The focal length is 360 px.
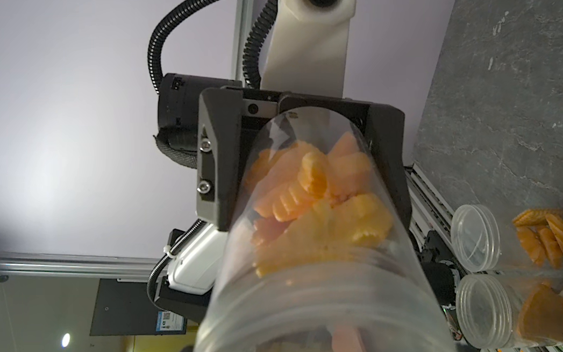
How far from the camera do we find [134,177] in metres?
0.782

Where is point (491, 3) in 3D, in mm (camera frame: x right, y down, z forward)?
(328, -250, 521)

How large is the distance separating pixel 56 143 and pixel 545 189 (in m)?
0.820

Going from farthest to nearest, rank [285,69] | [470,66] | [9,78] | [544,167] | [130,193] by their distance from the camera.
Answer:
[130,193] > [9,78] > [470,66] > [544,167] > [285,69]

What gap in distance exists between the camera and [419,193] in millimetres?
714

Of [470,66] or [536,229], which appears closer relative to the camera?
[536,229]

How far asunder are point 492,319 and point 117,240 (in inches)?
29.82

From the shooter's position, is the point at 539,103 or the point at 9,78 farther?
the point at 9,78

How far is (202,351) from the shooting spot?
0.079 meters

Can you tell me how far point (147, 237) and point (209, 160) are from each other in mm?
727

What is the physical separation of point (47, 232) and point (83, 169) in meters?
0.163

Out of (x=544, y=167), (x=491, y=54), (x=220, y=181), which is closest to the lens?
(x=220, y=181)

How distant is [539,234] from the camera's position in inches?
14.40

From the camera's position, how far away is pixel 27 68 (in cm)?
68.5

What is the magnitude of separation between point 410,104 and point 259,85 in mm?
601

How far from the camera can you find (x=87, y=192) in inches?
31.15

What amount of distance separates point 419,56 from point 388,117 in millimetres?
577

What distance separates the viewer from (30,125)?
72.9 centimetres

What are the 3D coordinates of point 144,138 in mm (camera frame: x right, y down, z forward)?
(-264, -72, 749)

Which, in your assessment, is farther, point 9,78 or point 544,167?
point 9,78

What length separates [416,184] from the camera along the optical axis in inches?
28.98

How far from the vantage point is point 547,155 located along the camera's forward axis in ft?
1.318

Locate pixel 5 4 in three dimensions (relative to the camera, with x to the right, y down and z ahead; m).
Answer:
(-0.448, -0.264, 0.642)
